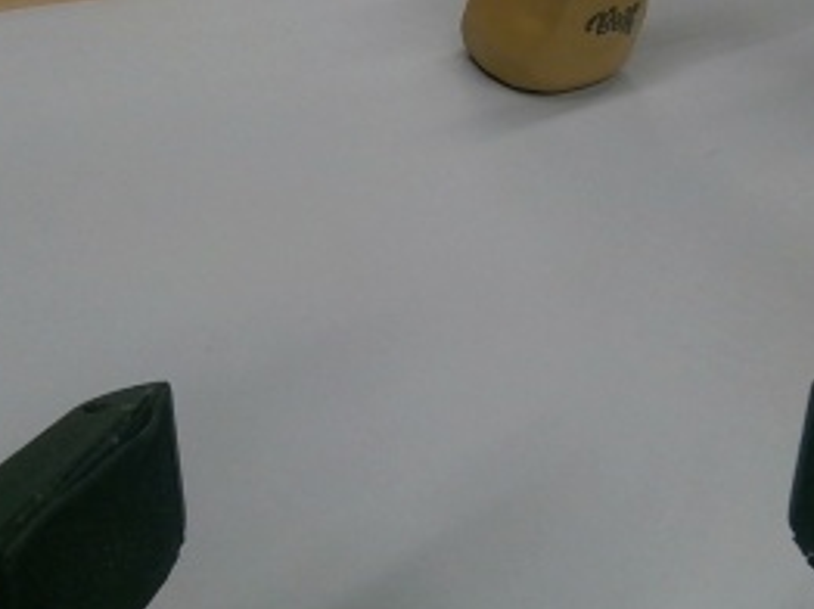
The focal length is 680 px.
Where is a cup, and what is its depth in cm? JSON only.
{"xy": [551, 35], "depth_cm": 29.0}
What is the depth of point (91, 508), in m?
0.070
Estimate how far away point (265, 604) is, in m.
0.144
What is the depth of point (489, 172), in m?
0.264
